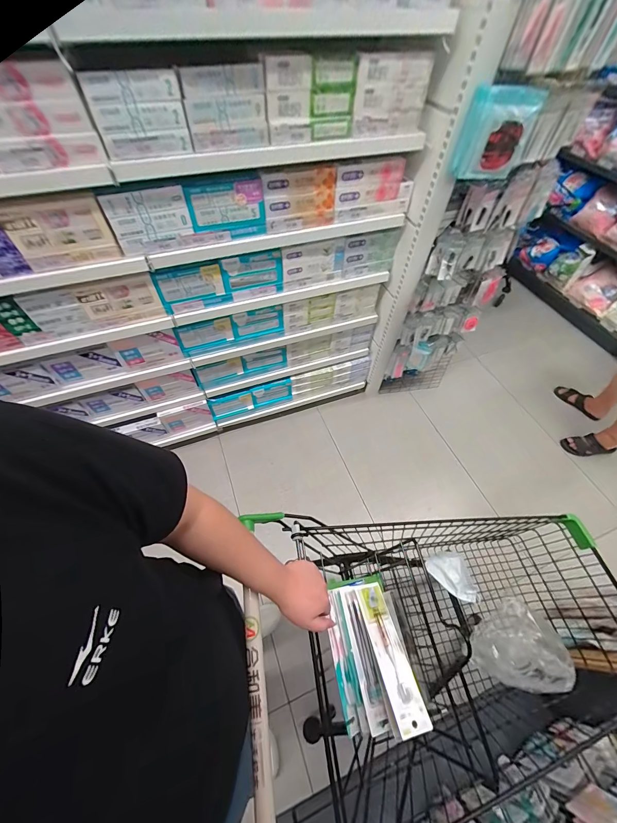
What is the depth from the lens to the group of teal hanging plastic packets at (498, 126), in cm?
85.6
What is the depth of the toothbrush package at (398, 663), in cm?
59.2
